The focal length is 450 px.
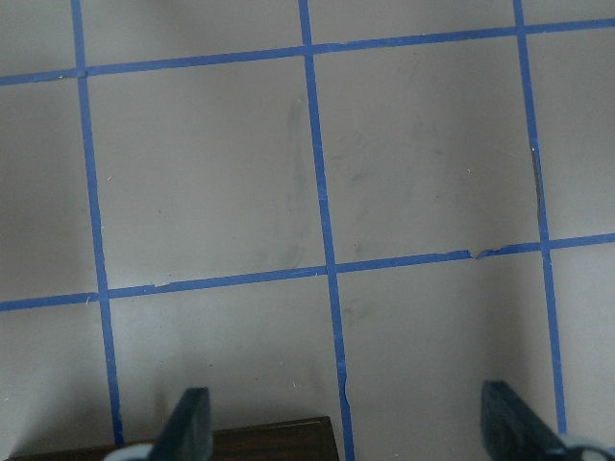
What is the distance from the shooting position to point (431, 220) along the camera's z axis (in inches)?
19.01

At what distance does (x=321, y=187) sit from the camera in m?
0.48

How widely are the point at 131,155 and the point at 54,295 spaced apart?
0.553ft

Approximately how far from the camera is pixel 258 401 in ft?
1.56

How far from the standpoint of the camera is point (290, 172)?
0.48 metres

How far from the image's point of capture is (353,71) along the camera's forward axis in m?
0.48

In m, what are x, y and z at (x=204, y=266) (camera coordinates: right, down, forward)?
(-0.111, 0.036, 0.474)

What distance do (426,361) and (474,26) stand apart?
36.8cm

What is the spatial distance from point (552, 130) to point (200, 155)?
38.3cm

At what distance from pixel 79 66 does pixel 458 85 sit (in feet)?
1.33

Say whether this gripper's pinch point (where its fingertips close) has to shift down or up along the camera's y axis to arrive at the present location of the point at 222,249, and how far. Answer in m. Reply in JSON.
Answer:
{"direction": "up", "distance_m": 0.040}

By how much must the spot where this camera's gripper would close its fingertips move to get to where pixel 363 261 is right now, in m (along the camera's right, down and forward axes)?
(0.047, -0.026, 0.320)

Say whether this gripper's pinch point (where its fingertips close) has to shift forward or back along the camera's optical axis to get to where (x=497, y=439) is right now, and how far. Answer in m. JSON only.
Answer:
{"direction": "back", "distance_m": 0.027}

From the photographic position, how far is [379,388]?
481 millimetres

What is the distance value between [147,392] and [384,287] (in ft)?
0.90

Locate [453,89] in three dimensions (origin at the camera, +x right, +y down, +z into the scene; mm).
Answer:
(156, -154, 483)

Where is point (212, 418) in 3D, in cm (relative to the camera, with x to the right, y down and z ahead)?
(-10.2, 19.8, 47.4)

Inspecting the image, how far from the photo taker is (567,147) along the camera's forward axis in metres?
0.49

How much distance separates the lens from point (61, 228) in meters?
0.47

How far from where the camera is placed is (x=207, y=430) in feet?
0.47

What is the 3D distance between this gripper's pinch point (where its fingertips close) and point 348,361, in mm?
331

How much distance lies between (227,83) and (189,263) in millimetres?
196
